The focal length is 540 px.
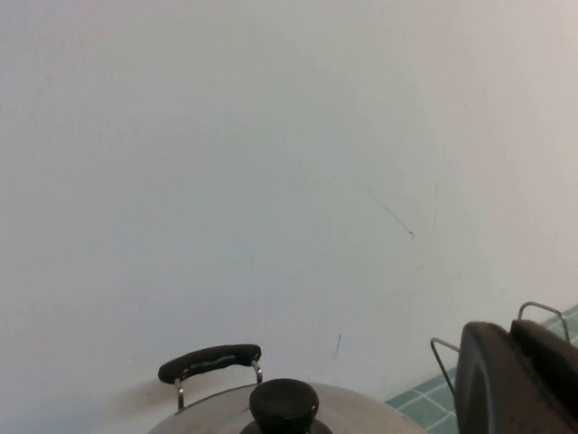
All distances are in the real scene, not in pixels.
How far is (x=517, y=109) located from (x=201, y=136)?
463 millimetres

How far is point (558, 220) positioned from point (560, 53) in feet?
0.796

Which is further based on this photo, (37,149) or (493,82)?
(493,82)

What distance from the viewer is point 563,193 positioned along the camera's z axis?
0.830 m

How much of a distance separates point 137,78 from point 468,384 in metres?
0.432

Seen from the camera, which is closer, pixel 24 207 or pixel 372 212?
pixel 24 207

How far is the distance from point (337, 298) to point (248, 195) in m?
0.170

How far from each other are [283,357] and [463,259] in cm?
29.3

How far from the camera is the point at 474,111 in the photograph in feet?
2.303

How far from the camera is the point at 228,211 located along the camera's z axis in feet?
1.761

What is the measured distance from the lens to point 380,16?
1.971 feet

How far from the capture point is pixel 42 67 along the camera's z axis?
1.429 feet

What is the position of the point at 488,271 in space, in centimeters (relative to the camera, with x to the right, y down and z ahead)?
(28.1, 6.6, 76.1)

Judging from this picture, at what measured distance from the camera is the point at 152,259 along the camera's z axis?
50.2cm

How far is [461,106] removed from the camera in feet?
2.259

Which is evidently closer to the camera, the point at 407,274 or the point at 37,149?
the point at 37,149

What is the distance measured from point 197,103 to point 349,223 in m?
0.221

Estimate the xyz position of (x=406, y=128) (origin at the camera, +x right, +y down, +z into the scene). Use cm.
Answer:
(14.3, -11.3, 64.5)

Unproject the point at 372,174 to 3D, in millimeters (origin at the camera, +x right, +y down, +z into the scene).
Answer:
(100, -57, 628)

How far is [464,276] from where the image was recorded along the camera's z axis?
737 millimetres

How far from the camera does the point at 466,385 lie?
0.107m
